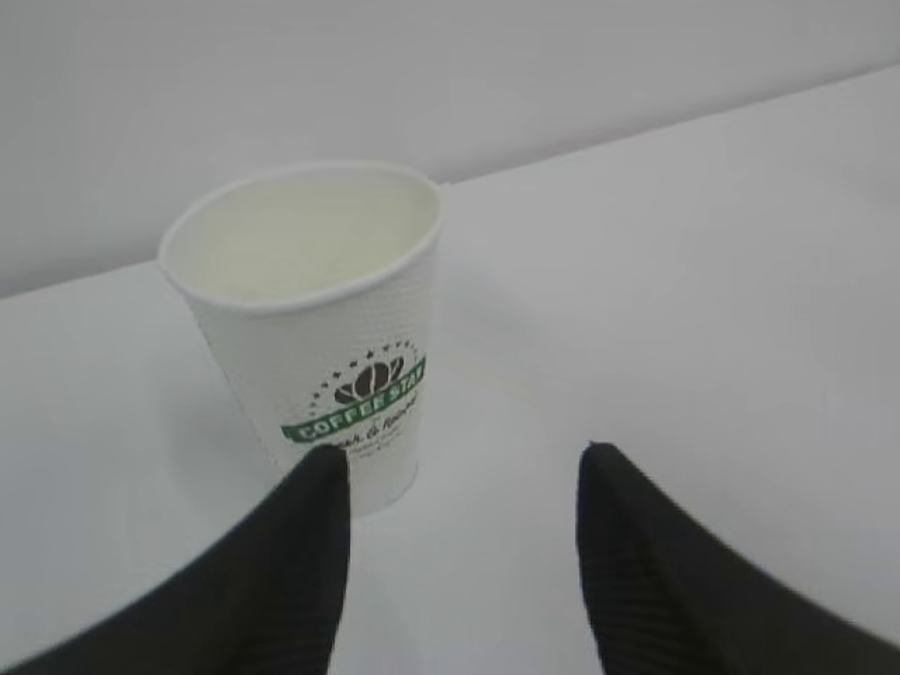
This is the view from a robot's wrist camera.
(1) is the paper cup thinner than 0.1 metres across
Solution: yes
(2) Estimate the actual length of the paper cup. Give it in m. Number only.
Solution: 0.109
